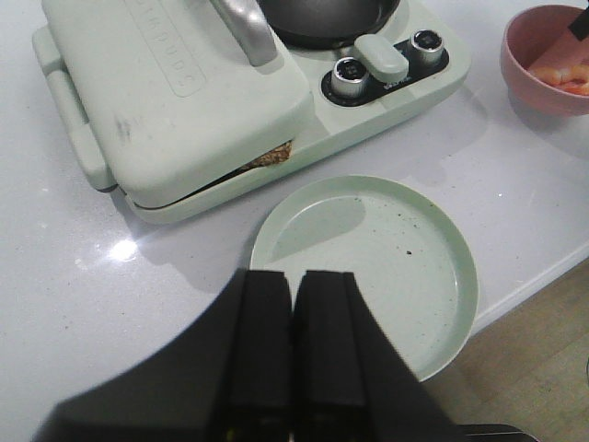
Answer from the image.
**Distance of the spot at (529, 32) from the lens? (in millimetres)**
Around 490 mm.

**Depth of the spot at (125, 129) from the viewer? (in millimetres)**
Its depth is about 339 mm.

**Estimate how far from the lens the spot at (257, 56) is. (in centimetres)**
That's 34.5 cm.

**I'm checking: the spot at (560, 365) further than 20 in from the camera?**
Yes

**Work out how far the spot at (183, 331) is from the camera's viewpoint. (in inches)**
The spot at (183, 331) sits about 3.3 in away.

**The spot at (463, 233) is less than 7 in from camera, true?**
No

